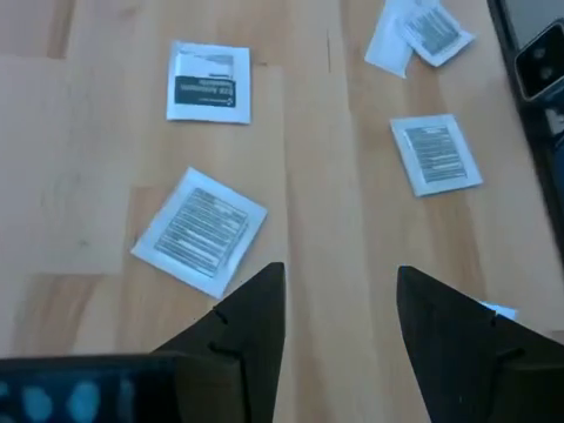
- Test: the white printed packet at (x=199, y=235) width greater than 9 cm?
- No
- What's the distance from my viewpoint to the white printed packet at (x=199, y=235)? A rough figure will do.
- About 21 cm from the camera.
